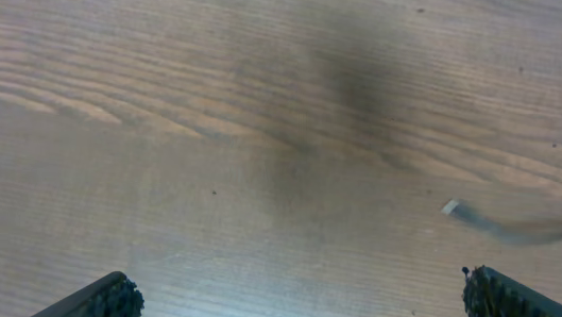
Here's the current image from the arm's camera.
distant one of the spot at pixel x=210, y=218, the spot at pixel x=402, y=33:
The spot at pixel x=402, y=33
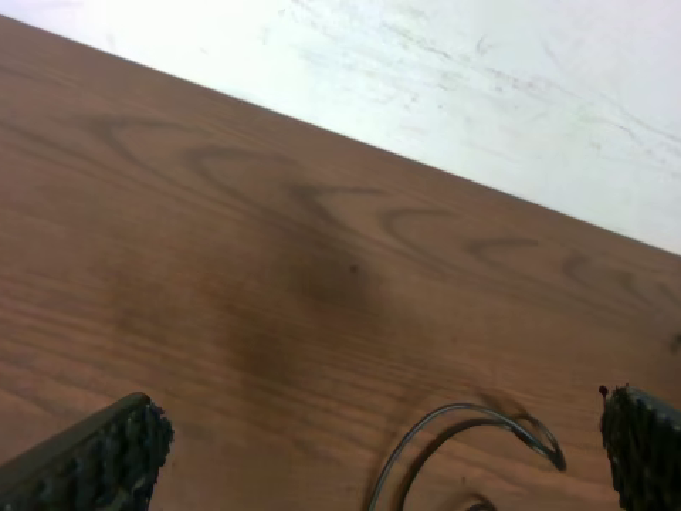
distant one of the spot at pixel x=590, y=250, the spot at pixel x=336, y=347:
The spot at pixel x=590, y=250
